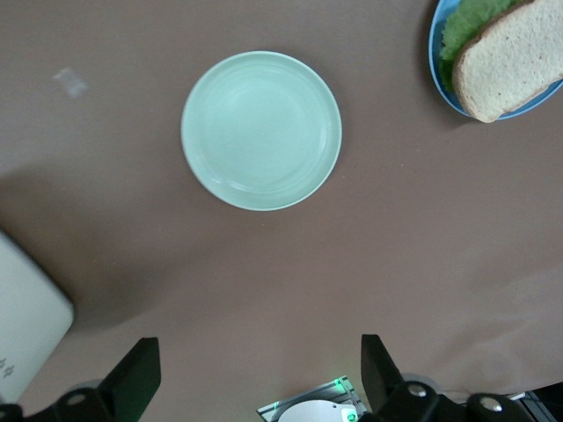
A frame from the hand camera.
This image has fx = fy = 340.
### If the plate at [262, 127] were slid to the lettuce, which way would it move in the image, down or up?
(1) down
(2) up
(2)

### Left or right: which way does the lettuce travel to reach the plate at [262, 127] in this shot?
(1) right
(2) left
(2)

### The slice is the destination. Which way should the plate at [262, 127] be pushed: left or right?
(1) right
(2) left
(1)

